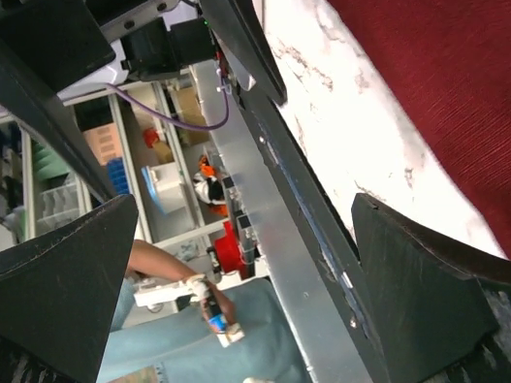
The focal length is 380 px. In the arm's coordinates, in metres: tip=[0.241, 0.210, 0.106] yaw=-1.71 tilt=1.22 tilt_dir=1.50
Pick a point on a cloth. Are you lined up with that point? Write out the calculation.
Cloth: at (453, 4)
Going straight down, the gripper lands at: (429, 139)
Offset right in the picture ≈ -0.019 m (measured in the arm's xy plane; from this camera angle, the point appears right of the landing spot)
Offset up in the picture ≈ 0.055 m
Picture right, in the arm's axes = (cos(yaw), sin(yaw)) = (cos(-1.71), sin(-1.71)) = (-0.139, -0.990)
Picture up, in the arm's axes = (-sin(yaw), cos(yaw)) = (0.990, -0.139)
Move = offset right × picture right + offset up × picture up = -0.019 × (-0.139, -0.990) + 0.055 × (0.990, -0.139) = (0.057, 0.011) m
Goal = tip + move = (0.241, 0.210) + (0.057, 0.011) = (0.298, 0.221) m
Length of the move = √(0.057² + 0.011²) = 0.058 m
Lined up (within 0.02 m)? 0.058 ≥ 0.02, so no
